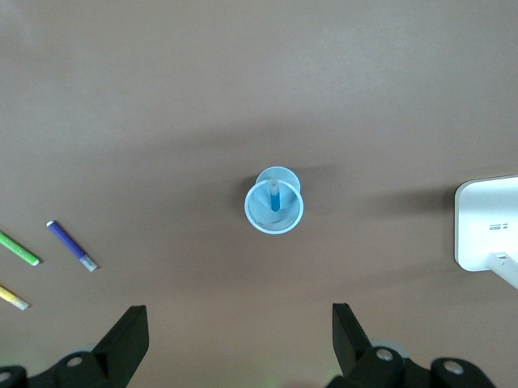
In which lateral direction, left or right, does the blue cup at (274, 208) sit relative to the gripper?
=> Right.
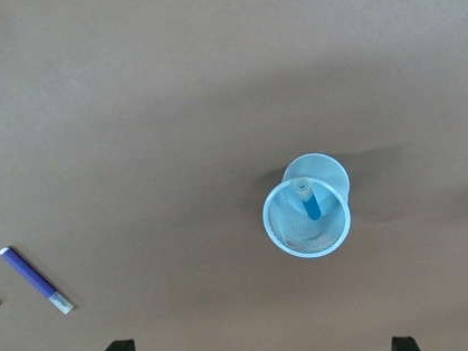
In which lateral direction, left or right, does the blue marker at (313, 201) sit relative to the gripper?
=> Right.
